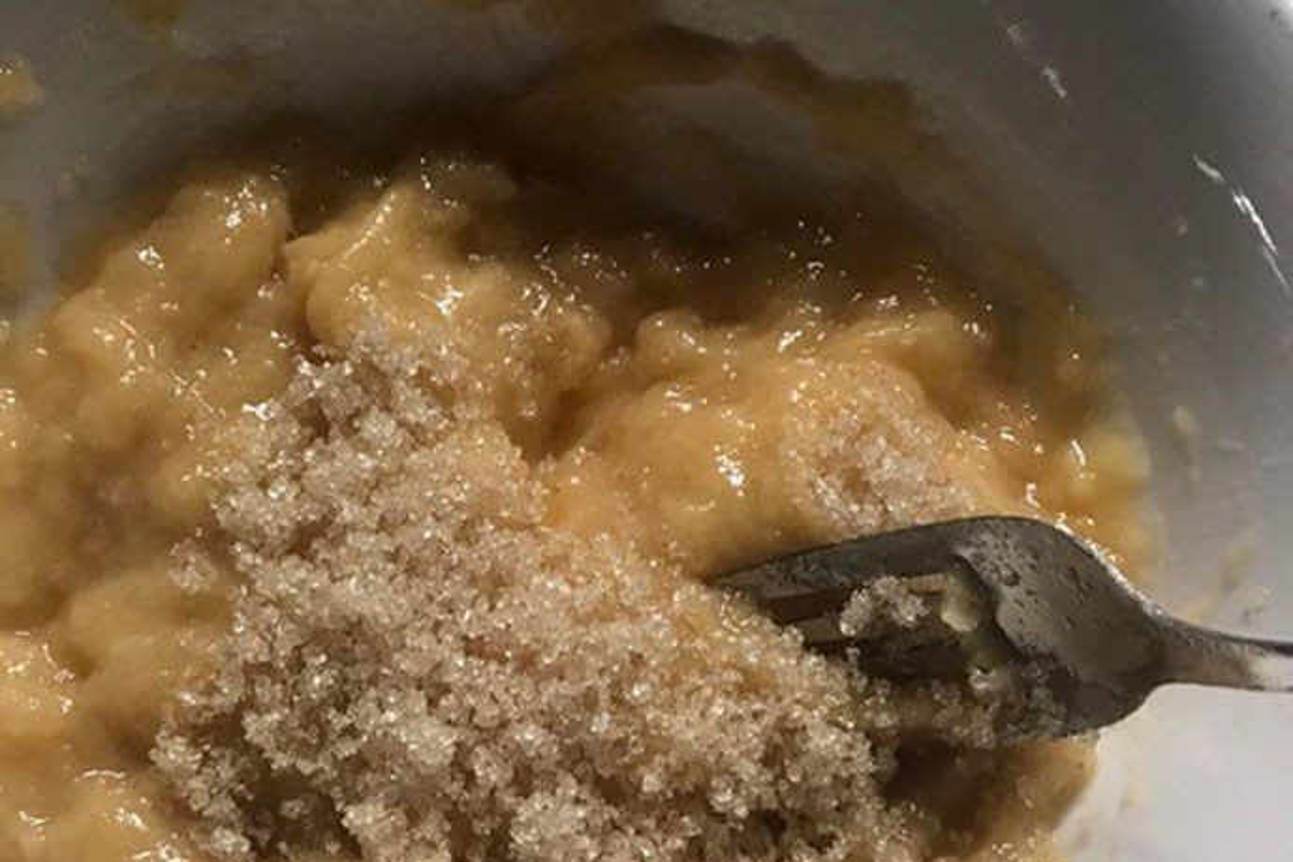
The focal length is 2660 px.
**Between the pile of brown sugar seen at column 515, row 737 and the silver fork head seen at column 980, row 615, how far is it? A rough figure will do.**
~6 cm.

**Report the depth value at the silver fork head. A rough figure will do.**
~31 cm.

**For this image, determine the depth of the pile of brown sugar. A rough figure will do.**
~32 cm.

